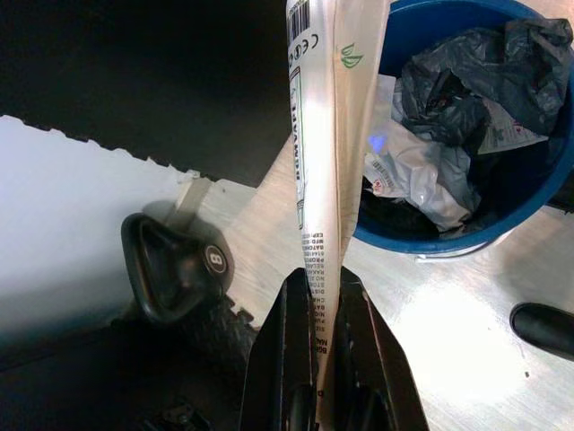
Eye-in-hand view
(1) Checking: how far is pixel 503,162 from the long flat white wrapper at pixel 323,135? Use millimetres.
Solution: About 542 mm.
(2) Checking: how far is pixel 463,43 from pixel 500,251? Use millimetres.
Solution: About 360 mm.
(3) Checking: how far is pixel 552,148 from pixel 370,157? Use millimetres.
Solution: About 217 mm.
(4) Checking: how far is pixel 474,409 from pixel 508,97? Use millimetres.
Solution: About 505 mm.
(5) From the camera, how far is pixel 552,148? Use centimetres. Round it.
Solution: Around 39 cm.
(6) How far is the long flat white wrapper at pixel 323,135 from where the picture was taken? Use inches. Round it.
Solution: About 3 in from the camera.
